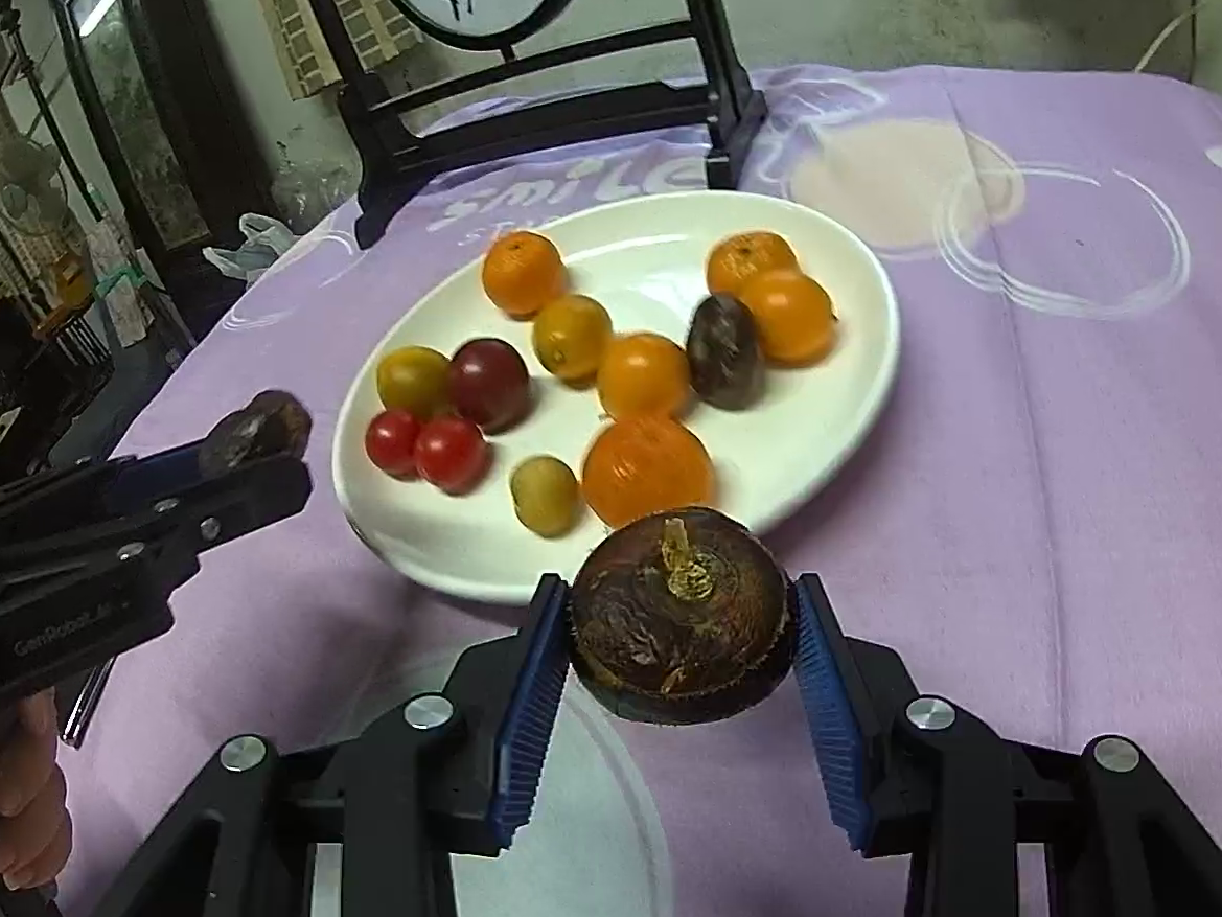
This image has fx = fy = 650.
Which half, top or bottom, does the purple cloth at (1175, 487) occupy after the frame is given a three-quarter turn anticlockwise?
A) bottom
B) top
A)
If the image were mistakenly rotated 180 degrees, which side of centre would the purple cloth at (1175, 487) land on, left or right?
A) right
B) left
B)
